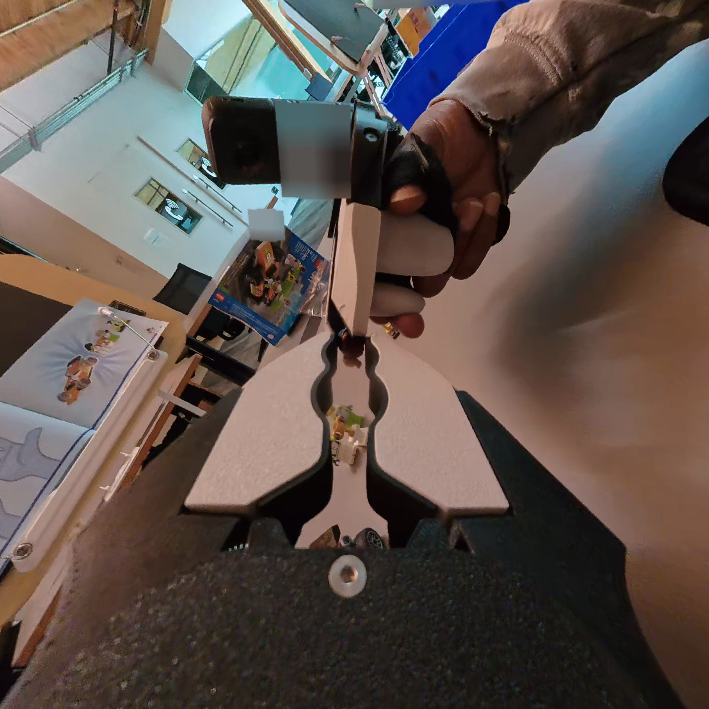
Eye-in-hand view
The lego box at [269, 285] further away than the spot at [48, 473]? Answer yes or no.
Yes
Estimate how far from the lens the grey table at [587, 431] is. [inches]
Somewhere near 6.4 in.
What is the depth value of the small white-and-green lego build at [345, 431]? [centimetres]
Roughly 27.5 cm.
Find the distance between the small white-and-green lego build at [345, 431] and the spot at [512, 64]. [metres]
They're about 0.268 m apart.
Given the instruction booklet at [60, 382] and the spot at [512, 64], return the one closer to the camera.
The closer one is the spot at [512, 64].
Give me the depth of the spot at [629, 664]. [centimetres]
The spot at [629, 664] sits about 4.3 cm away.
